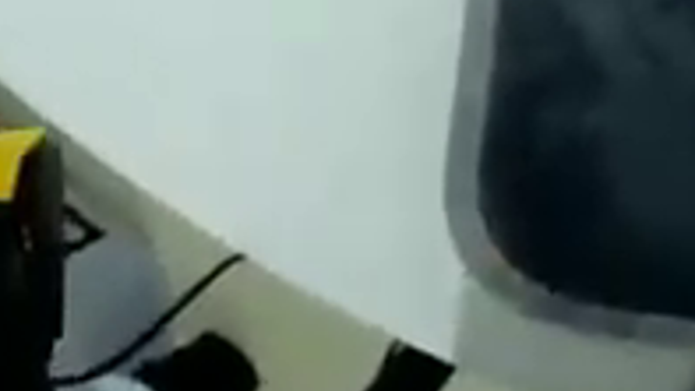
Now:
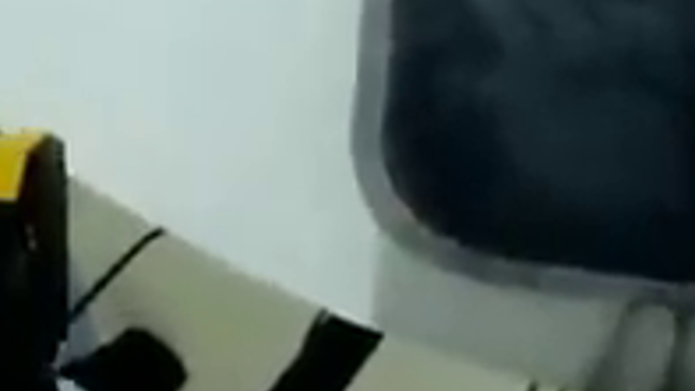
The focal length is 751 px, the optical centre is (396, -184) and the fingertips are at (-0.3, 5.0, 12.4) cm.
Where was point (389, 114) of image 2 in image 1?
[485, 157]
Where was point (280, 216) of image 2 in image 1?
[364, 250]
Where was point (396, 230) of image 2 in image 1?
[485, 274]
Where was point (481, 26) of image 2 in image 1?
[590, 57]
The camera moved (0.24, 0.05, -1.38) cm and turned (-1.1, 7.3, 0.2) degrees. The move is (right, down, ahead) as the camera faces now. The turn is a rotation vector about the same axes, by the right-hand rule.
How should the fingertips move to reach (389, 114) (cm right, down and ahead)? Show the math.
Same point in image 1: (485, 157)
Lens distortion: too large to triangulate
Depth by eye ≈ 20.6 cm
Right of the camera ≈ -0.2 cm
Down from the camera ≈ 8.7 cm
Offset = (right, down, depth) - fingertips = (-0.2, 8.7, 20.6) - (-0.3, 5.0, 12.4) = (0.1, 3.7, 8.2) cm
Would closing now pinch that exact spot? no
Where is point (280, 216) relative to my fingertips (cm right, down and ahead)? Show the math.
Same point in image 1: (364, 250)
Lens distortion: too large to triangulate
Depth by eye ≈ 23.9 cm
Right of the camera ≈ -4.2 cm
Down from the camera ≈ 14.3 cm
Offset = (right, down, depth) - fingertips = (-4.2, 14.3, 23.9) - (-0.3, 5.0, 12.4) = (-3.9, 9.3, 11.5) cm
Would closing now pinch that exact spot? no
